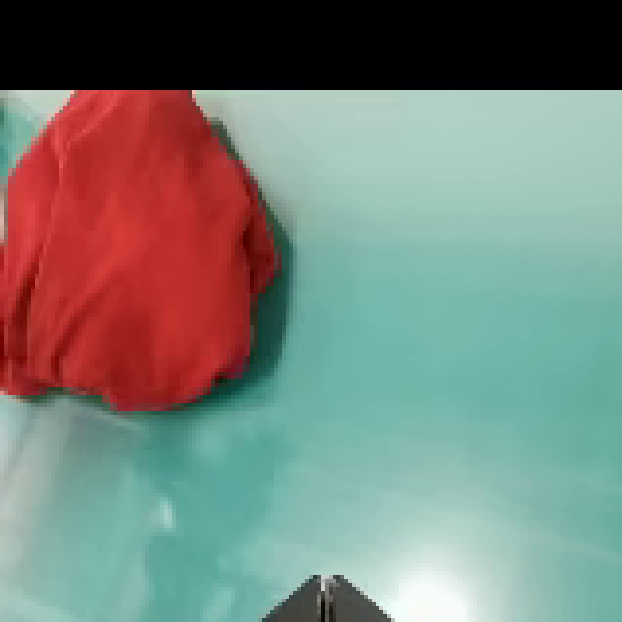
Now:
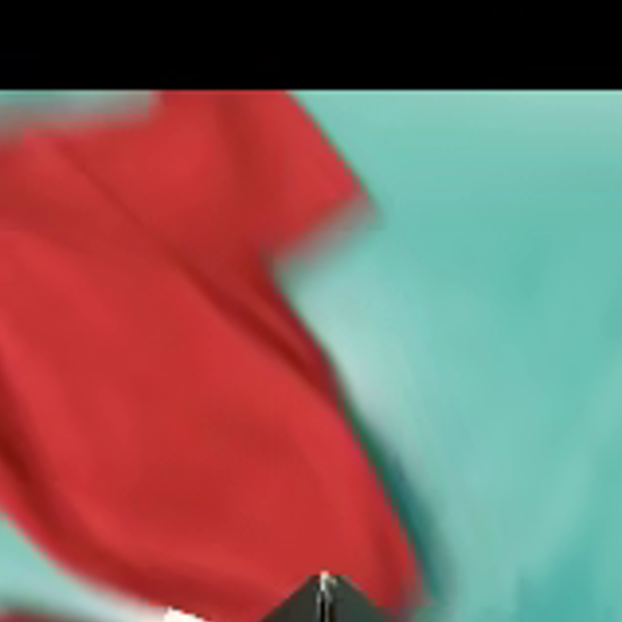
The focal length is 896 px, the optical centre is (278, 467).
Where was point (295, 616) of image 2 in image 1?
on the gripper
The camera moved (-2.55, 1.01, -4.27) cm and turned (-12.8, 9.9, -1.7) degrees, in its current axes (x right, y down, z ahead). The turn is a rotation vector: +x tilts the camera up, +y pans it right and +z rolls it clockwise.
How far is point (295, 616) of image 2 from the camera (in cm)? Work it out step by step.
Same point in image 1: it moves with the camera, so can't triangulate
Depth ≈ 14.6 cm
